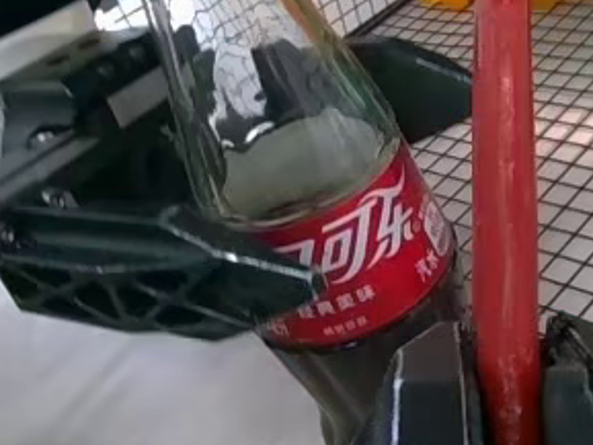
Q: Estimate depth: the point at 263,259. (in mm) Leave out the unit.
A: 149
Q: Estimate depth: the point at 204,236. (in mm) Leave out the unit.
A: 152
Q: Estimate depth: the point at 48,13. (in mm) Leave out the unit.
A: 199
Q: Estimate depth: the point at 275,42. (in mm) Leave out the unit.
A: 157
Q: Estimate depth: the point at 208,290. (in mm) Leave out the unit.
A: 153
Q: Estimate depth: the point at 290,292. (in mm) Leave out the unit.
A: 149
Q: Find the depth of the point at 218,261. (in mm) Leave out the unit.
A: 149
